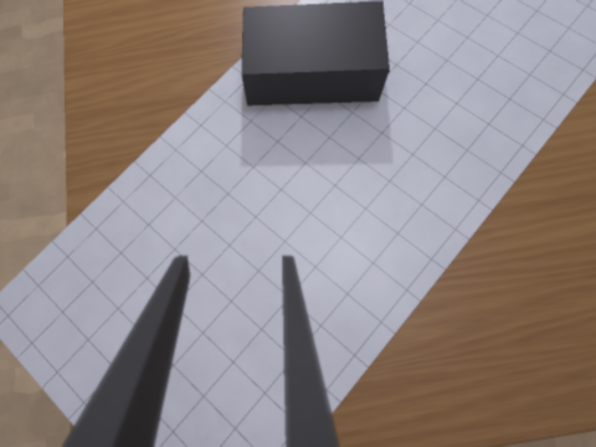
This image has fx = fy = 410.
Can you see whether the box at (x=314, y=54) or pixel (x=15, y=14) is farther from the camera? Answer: pixel (x=15, y=14)
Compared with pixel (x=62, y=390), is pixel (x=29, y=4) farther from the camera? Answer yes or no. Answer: yes
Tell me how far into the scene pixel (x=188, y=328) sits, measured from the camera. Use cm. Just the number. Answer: 32.8
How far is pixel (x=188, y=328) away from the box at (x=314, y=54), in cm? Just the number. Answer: 25.3
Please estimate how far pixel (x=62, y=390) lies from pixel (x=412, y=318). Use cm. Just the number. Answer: 28.4
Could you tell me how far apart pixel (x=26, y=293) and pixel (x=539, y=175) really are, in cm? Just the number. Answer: 45.3
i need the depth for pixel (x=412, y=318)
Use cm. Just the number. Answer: 33.4
